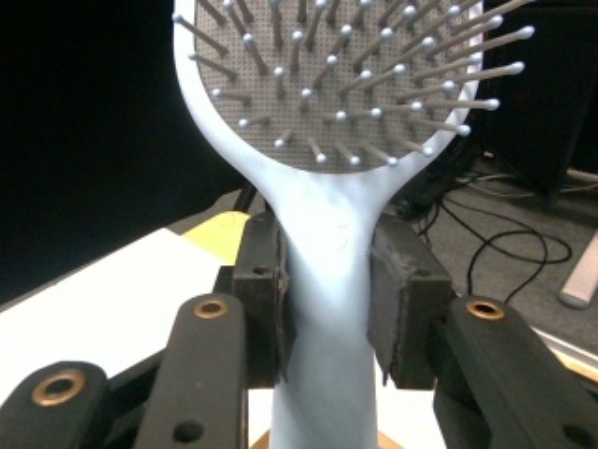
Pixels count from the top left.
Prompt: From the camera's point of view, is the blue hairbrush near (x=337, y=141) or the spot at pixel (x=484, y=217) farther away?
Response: the spot at pixel (x=484, y=217)

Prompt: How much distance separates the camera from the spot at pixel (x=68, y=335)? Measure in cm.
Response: 32 centimetres

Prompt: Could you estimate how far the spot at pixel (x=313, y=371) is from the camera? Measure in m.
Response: 0.09 metres

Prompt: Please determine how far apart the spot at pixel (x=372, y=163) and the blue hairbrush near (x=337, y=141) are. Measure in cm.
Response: 1 centimetre

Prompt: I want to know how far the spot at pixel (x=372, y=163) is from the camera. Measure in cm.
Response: 9 centimetres

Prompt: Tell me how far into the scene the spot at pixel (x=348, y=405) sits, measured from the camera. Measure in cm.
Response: 9 centimetres

